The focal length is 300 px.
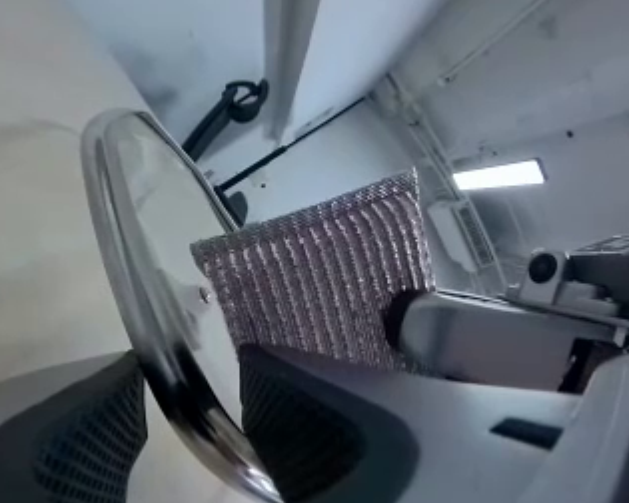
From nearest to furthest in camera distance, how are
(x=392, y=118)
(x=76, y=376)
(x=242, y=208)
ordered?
1. (x=76, y=376)
2. (x=242, y=208)
3. (x=392, y=118)

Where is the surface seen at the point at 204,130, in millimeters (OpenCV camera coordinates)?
(-347, -404, 905)

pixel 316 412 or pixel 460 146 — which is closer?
pixel 316 412

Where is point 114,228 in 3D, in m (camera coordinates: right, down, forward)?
(-0.064, -0.006, 0.084)

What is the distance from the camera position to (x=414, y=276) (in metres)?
0.128

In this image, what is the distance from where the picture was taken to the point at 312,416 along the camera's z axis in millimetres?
80

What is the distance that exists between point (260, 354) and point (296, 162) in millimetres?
4121

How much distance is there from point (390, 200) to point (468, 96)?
3.533 meters

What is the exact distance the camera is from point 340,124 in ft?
13.496

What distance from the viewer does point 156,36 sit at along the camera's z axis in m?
0.759

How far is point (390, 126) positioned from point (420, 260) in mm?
4583

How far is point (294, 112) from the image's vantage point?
239.5cm

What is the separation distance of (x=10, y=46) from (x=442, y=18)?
3.250 metres

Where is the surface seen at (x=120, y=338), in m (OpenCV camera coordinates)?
(-0.105, 0.055, 0.148)

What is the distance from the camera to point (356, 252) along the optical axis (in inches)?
4.77

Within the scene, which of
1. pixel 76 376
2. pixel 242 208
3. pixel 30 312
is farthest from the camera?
pixel 242 208

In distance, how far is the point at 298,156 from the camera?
402.9cm

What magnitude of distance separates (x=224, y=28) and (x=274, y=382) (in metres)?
1.325

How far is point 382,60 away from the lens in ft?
8.833

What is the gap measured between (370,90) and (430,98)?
0.980 m

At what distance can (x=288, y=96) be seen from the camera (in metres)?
2.069

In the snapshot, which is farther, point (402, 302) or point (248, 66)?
point (248, 66)

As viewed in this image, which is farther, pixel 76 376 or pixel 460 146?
pixel 460 146
